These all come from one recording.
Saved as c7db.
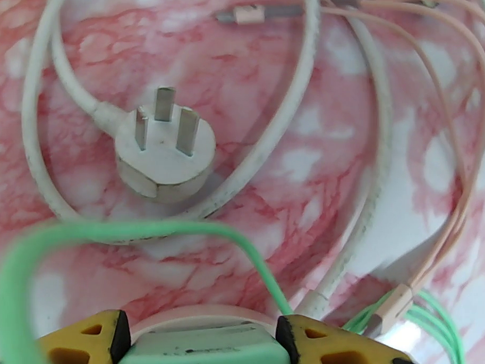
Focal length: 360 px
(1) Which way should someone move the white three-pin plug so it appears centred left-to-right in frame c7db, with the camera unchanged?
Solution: Right.
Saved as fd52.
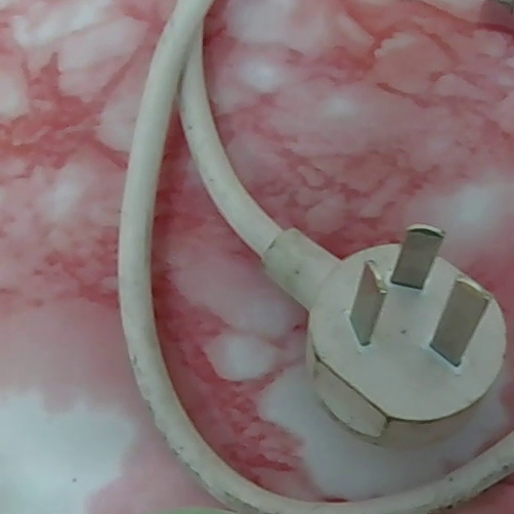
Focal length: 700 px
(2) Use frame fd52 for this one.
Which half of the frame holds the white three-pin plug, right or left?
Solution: Right.
